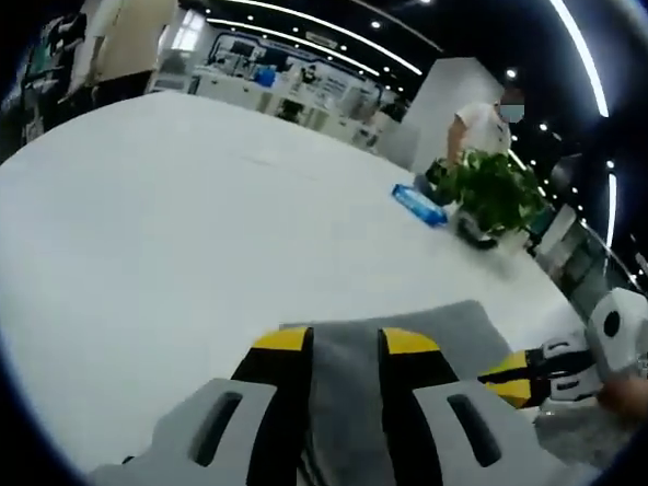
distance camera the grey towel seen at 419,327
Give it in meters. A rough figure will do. 0.25m
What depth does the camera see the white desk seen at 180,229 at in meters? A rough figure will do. 0.22m
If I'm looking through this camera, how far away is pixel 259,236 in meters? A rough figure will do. 0.27m
